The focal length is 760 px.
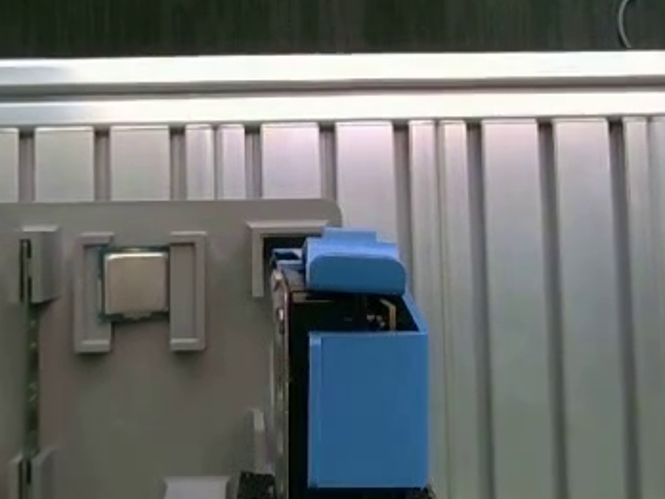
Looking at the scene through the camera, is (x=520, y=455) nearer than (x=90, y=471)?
No

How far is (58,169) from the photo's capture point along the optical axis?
1.260ft

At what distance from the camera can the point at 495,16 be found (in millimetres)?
1240

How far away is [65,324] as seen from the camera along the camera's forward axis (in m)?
0.379

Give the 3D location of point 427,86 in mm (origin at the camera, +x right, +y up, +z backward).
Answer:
(51, 89, -409)

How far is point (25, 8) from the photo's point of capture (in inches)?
45.48

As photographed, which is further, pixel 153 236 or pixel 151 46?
pixel 151 46

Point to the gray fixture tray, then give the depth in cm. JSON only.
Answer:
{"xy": [62, 477], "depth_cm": 38.1}

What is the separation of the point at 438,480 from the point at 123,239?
206mm

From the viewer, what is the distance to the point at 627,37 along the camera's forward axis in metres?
1.269

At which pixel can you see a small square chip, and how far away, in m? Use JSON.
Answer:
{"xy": [136, 280], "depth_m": 0.374}

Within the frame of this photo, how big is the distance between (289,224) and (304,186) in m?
0.026

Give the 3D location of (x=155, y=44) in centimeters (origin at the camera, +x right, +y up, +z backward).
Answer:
(-28.4, 32.8, -117.8)

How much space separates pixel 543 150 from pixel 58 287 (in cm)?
26.7

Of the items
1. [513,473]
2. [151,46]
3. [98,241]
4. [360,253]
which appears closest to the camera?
[360,253]

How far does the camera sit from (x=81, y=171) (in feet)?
1.264

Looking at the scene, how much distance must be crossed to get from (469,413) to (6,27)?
41.18 inches

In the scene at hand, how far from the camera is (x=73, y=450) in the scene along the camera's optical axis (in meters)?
0.382

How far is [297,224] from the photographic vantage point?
0.386m
